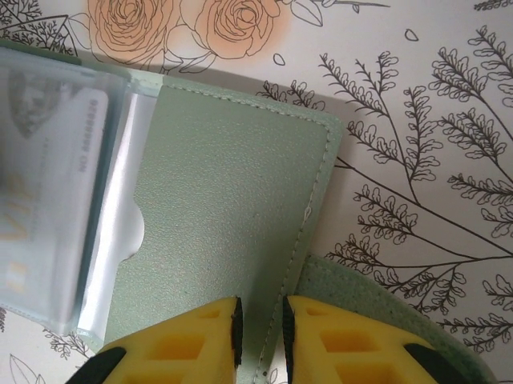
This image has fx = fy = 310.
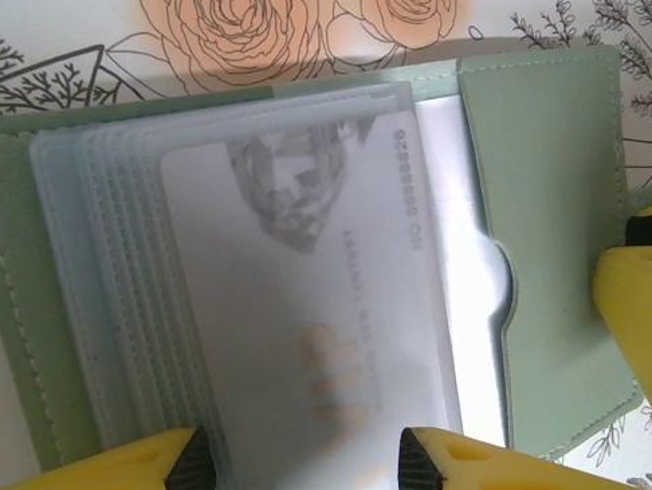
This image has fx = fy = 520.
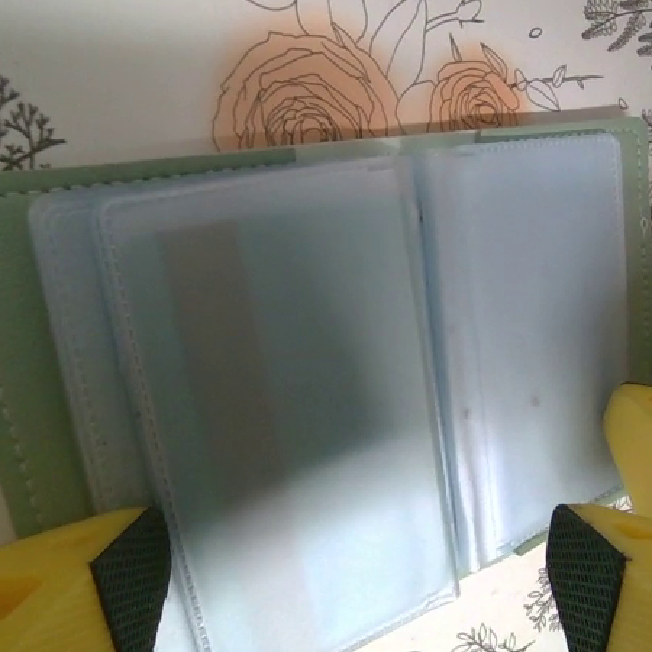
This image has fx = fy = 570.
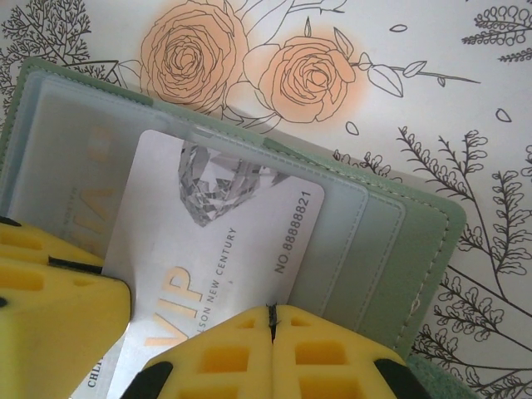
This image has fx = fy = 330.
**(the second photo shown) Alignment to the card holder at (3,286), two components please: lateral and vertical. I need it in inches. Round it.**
2 to the left, 1 up

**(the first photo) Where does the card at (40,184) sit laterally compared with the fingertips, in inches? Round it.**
3 to the left

